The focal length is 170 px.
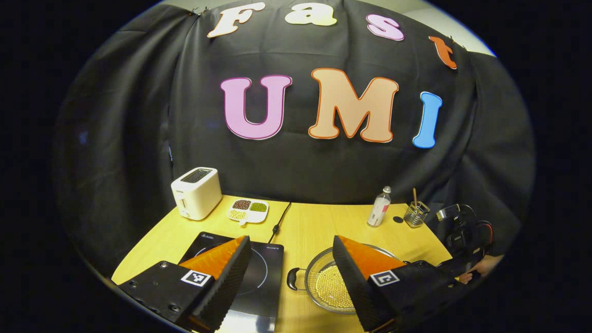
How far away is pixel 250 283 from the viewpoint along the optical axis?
26.6cm

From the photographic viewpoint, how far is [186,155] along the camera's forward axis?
669 millimetres

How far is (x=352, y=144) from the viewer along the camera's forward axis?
1.990ft

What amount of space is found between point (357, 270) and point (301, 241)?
444mm

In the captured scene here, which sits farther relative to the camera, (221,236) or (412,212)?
(412,212)

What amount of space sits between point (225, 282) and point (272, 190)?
2.116 ft

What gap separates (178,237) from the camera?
0.40 meters

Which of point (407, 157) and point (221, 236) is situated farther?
point (407, 157)

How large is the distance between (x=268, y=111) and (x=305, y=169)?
295 mm

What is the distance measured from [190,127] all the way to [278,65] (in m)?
0.50

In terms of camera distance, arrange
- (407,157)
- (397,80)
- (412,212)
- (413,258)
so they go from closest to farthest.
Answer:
(413,258)
(397,80)
(412,212)
(407,157)

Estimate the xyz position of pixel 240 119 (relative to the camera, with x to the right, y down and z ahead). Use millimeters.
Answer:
(-218, -213, 600)

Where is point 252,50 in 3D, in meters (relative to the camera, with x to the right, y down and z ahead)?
(-0.176, -0.551, 0.504)

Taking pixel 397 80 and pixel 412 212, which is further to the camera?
pixel 412 212

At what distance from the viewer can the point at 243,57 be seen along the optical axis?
1.691 ft

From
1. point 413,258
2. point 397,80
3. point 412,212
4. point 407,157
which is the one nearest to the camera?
point 413,258

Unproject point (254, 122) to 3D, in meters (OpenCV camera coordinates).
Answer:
(-0.162, -0.193, 0.605)

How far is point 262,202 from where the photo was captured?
0.67 meters

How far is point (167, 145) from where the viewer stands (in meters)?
0.62

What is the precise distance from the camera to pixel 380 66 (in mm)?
476

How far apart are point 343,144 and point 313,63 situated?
377 millimetres

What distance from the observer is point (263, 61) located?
517 millimetres

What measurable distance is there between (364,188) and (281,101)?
0.54 metres
